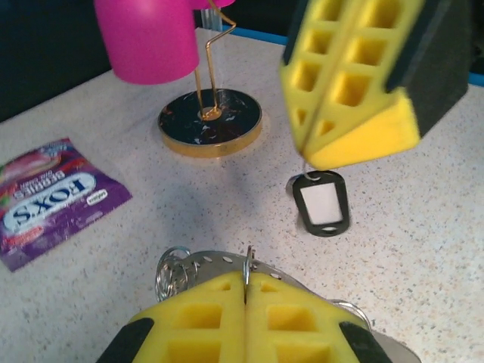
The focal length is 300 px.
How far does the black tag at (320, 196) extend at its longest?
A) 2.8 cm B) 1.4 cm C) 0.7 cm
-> A) 2.8 cm
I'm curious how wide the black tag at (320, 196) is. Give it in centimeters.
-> 1.9 cm
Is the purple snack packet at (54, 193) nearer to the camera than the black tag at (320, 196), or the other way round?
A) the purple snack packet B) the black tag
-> B) the black tag
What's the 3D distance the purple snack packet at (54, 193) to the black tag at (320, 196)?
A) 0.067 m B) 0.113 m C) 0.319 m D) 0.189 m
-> C) 0.319 m
